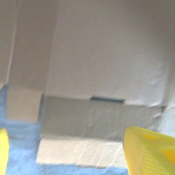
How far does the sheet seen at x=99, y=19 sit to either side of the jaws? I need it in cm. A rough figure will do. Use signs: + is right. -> +4
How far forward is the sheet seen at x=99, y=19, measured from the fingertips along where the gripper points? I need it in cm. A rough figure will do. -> 14
